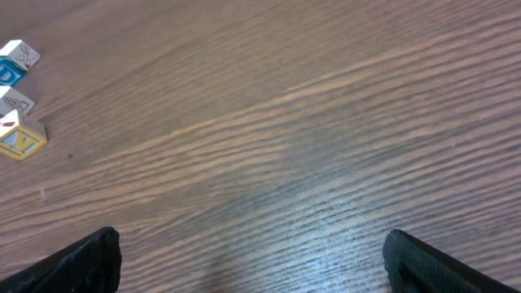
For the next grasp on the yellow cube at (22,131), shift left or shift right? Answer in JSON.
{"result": "left"}
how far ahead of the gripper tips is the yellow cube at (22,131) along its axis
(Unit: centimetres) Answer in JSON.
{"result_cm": 15.2}
